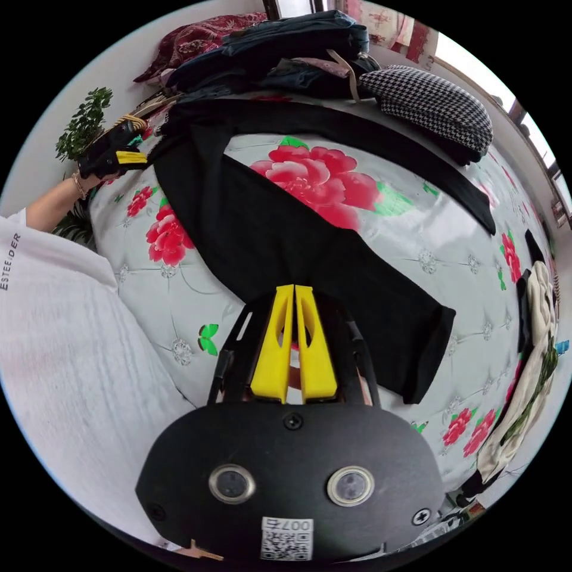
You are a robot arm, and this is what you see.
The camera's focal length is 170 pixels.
In terms of distance to the camera, between the surface at (410, 192) and the surface at (325, 347) the larger belongs to the surface at (410, 192).
Of the surface at (434, 270) and the surface at (152, 194), the one with the larger depth is the surface at (152, 194).
The distance from the camera to the surface at (425, 360) is 14.4 cm.
The distance from the camera to the surface at (346, 237) is 17.8 cm.
From the lens, the surface at (196, 217) is about 19.9 cm away.
The direct distance between the surface at (410, 192) and the surface at (196, 217) works out to 31.5 cm.
The direct distance between the surface at (346, 237) and the surface at (434, 270) works out to 12.8 cm.
